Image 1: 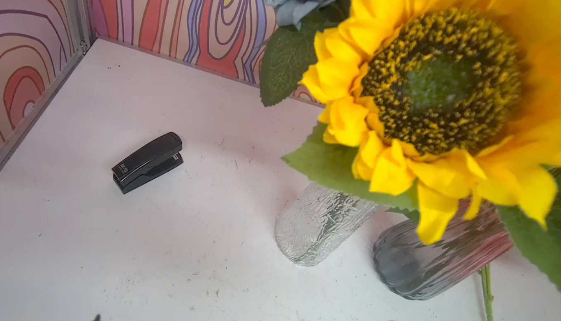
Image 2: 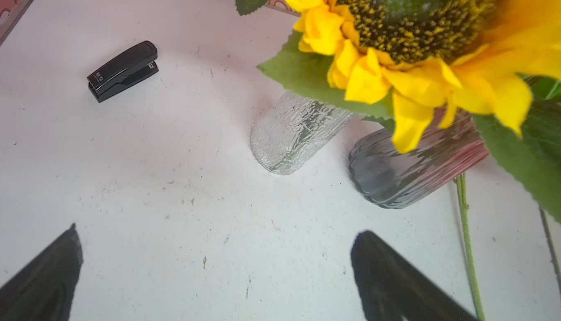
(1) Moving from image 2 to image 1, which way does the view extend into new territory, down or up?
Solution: up
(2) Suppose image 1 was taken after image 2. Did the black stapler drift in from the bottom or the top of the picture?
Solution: the top
